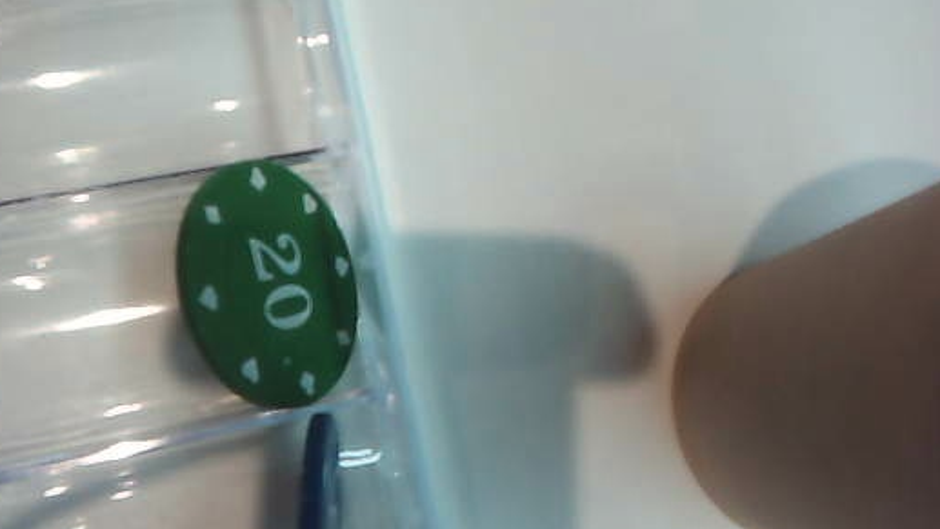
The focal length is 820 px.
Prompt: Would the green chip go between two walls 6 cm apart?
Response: yes

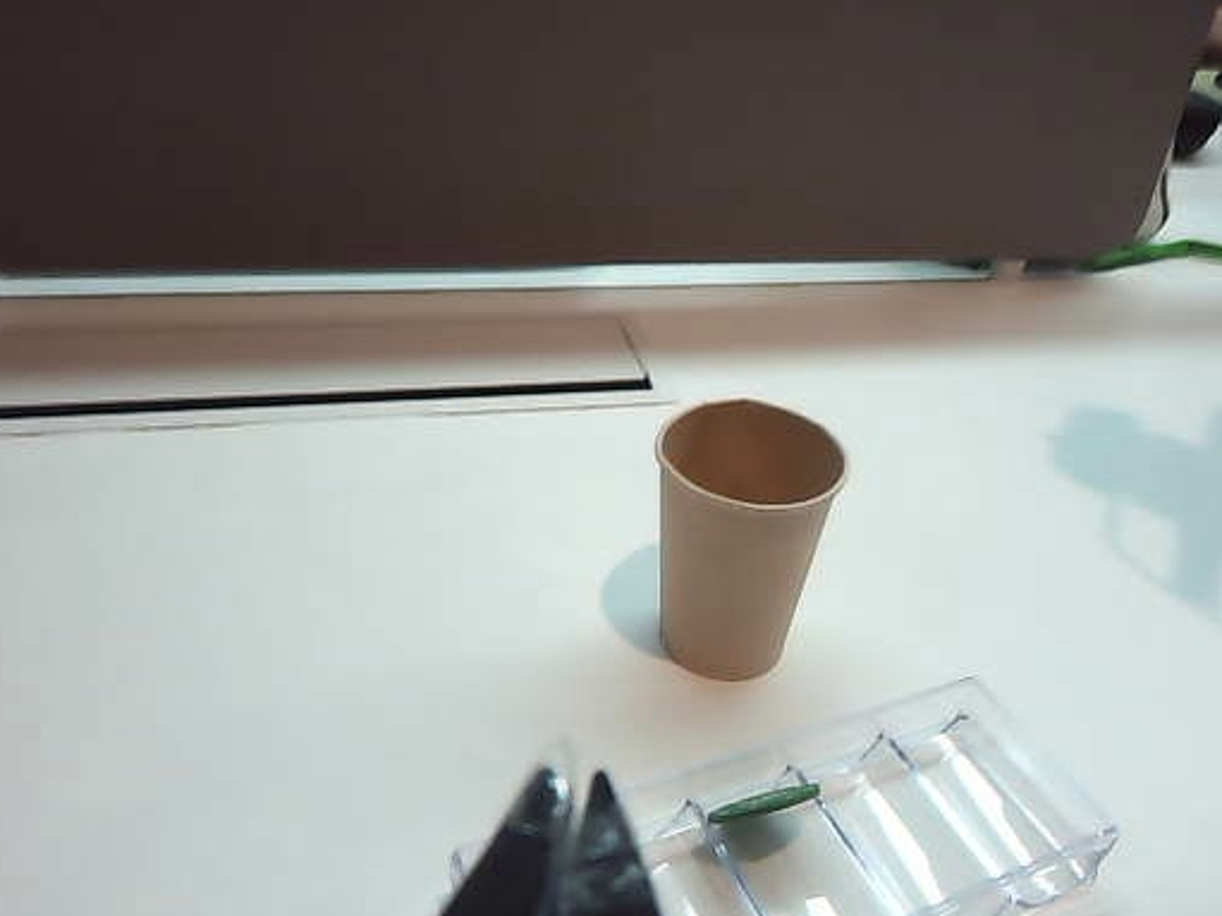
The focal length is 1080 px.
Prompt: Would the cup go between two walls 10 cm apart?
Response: yes

